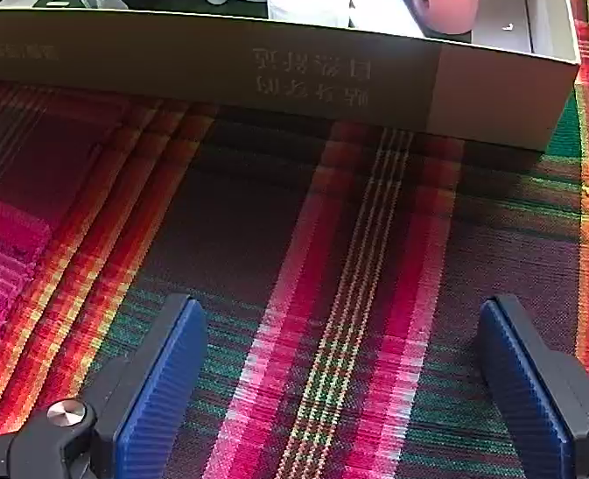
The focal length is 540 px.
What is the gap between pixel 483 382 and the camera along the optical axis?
0.387 feet

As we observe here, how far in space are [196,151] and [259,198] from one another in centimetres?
2.7

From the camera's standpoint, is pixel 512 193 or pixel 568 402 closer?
pixel 568 402

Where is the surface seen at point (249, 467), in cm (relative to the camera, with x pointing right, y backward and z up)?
(-1.1, -11.3, -5.1)

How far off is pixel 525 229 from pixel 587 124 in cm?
4.9

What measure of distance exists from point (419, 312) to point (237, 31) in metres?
0.087

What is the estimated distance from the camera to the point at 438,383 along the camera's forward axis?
0.391 feet

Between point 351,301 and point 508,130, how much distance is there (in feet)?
0.223

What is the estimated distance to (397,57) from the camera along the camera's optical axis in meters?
0.132

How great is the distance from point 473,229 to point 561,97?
4.4cm

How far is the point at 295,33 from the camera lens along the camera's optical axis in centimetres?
13.3

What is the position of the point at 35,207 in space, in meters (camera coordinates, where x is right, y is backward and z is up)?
(-0.081, -0.154, 0.008)

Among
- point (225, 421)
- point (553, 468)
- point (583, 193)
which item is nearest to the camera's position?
point (553, 468)

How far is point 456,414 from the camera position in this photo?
0.377ft

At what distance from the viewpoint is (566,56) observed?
5.09 inches

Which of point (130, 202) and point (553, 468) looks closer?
point (553, 468)

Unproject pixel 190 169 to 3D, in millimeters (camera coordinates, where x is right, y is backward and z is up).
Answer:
(-31, -157, 20)

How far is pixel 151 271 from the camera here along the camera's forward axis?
0.141 m

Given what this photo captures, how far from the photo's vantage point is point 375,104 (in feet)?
0.491

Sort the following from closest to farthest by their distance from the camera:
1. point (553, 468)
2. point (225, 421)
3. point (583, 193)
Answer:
1. point (553, 468)
2. point (225, 421)
3. point (583, 193)

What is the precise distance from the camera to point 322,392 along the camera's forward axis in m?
0.121

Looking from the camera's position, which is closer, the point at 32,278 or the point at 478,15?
the point at 32,278

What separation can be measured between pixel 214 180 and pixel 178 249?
2.4 centimetres
